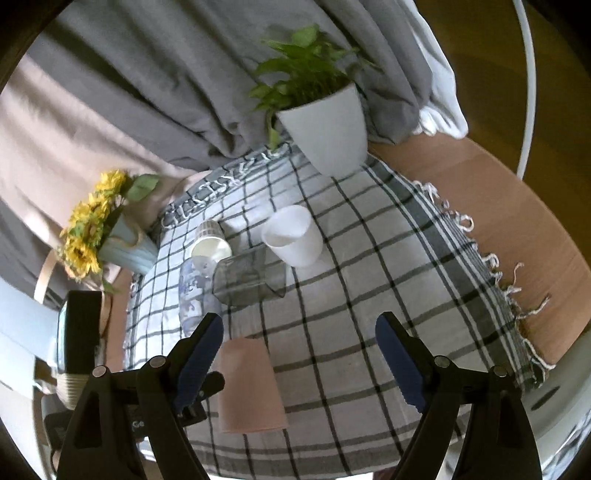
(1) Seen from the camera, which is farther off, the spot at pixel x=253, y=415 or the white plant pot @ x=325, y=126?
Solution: The white plant pot @ x=325, y=126
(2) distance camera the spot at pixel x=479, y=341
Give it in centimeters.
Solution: 16.5 centimeters
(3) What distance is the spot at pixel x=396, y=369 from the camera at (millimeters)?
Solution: 81 millimeters
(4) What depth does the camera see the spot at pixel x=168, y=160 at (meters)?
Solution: 0.494 meters
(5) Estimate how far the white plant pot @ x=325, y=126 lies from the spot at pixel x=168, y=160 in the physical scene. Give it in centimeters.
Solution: 43.7 centimeters
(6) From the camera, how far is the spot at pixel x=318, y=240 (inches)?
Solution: 11.6 inches
